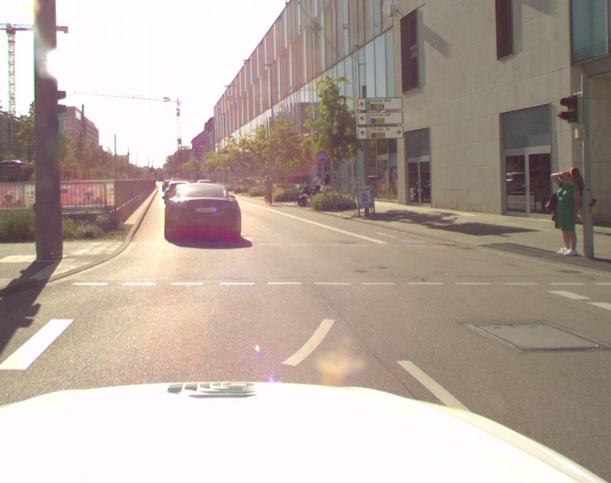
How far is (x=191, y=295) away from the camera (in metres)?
7.16

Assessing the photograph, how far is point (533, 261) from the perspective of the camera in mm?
11375

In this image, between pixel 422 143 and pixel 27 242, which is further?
pixel 422 143

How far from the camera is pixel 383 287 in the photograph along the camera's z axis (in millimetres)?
7948

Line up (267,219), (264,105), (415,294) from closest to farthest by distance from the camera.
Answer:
(415,294) < (267,219) < (264,105)

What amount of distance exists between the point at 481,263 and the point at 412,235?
5.58m

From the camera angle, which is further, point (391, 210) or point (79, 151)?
point (79, 151)

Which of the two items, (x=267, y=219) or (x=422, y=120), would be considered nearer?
(x=267, y=219)

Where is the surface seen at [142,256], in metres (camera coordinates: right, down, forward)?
(-3.17, 0.31, 10.05)

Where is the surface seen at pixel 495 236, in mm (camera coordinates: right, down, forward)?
(4725, -206, 15202)

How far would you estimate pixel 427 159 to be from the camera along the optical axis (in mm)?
25506

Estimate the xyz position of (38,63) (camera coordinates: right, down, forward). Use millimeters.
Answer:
(-4894, -3195, 8845)

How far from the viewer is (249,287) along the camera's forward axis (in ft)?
24.7

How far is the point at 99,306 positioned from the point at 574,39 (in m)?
15.8

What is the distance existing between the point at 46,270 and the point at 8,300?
1.96 meters

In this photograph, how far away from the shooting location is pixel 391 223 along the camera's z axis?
19.7 m

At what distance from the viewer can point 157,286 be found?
7.47m

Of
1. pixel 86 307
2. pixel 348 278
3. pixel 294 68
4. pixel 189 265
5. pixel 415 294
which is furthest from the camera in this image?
pixel 294 68

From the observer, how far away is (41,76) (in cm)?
881

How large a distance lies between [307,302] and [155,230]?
1004cm

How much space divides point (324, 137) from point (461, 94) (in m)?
6.16

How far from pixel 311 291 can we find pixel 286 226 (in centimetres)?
1110

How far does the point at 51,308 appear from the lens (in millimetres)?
5931
